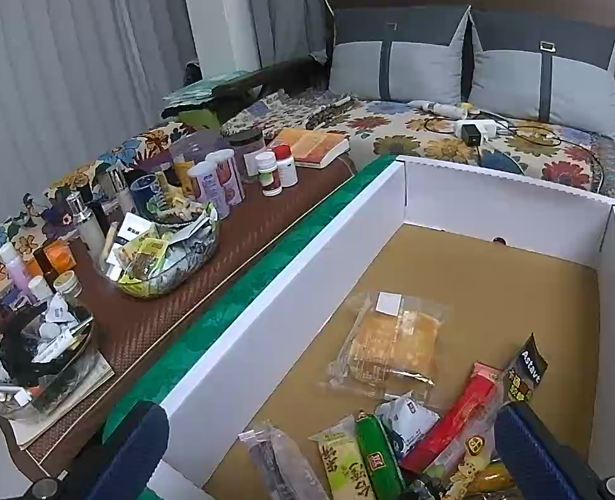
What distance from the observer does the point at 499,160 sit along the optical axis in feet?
2.989

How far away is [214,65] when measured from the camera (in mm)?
1662

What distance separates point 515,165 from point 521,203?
20.89 inches

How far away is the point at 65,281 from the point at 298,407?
591mm

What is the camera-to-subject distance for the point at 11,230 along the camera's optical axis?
84.2 cm

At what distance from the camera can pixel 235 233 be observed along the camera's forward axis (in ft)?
2.495

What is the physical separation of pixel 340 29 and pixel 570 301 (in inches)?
58.19

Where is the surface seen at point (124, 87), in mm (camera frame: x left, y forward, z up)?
(1321, 2418, 1199)

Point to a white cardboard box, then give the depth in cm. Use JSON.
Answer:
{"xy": [274, 325], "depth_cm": 33.5}

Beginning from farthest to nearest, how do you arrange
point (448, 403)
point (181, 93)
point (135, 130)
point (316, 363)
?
point (135, 130)
point (181, 93)
point (316, 363)
point (448, 403)

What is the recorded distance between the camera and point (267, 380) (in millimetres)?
345

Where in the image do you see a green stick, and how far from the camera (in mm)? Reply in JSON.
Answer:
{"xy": [378, 461], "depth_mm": 263}

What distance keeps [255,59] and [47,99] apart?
147.4 cm

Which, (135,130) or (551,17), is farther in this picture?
(135,130)

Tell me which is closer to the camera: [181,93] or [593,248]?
[593,248]

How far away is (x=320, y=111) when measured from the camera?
1.227m

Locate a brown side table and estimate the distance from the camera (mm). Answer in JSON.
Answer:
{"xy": [160, 313], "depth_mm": 596}

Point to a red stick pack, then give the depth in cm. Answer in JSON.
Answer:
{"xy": [453, 417], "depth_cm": 27.2}

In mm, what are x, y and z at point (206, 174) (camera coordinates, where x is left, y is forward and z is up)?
(205, 764, 157)

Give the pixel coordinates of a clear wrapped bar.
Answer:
(293, 486)

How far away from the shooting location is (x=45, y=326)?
1.712 ft

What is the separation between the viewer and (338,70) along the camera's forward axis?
1483mm
